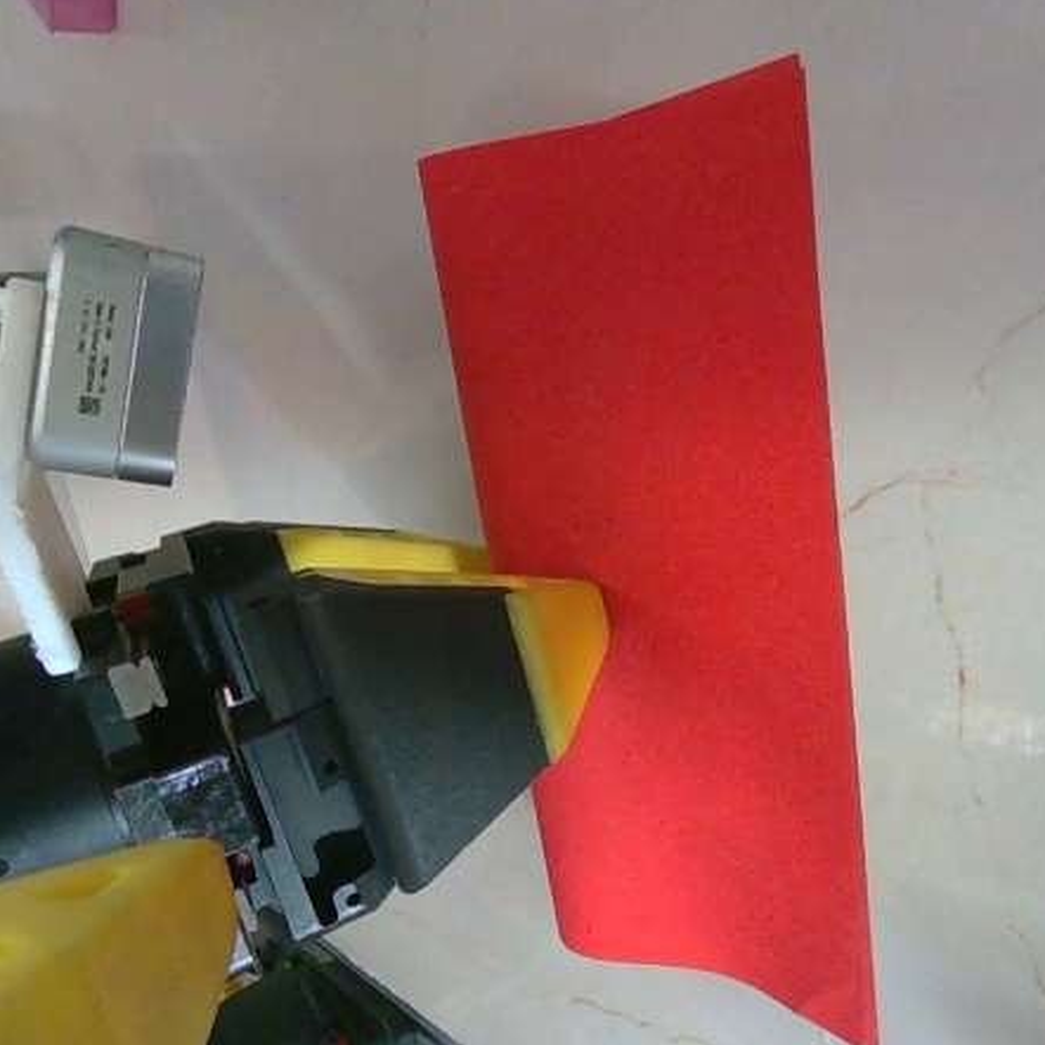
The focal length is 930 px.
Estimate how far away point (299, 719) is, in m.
0.163
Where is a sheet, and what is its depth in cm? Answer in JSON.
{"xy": [665, 414], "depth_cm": 19.2}
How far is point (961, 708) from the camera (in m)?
0.159
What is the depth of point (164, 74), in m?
0.329
